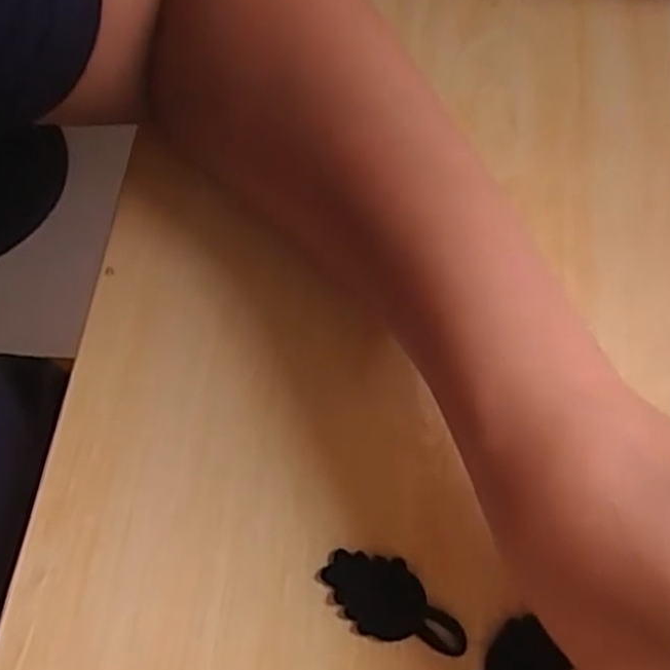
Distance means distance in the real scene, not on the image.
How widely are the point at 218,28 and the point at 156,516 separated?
16.6 cm

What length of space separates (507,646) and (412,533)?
4.1 centimetres

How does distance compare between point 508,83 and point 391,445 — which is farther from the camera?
point 508,83

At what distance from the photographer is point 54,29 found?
0.218 metres

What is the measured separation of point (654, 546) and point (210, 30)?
21.1 cm

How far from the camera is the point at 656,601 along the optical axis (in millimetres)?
157

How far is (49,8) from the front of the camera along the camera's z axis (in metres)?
0.216

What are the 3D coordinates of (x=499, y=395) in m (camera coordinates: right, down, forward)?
(0.041, 0.015, 0.184)

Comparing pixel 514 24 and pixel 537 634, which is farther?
pixel 514 24

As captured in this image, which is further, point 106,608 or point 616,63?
point 616,63

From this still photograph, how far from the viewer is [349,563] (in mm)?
231

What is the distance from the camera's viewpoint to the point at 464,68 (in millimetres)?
305

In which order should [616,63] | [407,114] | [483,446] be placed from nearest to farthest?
[483,446], [407,114], [616,63]

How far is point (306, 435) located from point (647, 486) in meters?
0.116

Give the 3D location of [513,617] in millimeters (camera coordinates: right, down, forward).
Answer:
(53, 83, 223)

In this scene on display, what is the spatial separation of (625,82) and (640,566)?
9.21 inches

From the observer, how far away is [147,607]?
228 mm

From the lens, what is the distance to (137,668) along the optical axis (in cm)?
22.4

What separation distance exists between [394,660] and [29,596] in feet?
0.367

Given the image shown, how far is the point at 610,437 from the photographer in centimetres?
17.6

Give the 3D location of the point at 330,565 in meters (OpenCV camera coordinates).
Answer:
(-0.001, 0.070, 0.231)

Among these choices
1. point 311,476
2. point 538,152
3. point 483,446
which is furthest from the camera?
point 538,152

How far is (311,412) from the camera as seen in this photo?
0.255m
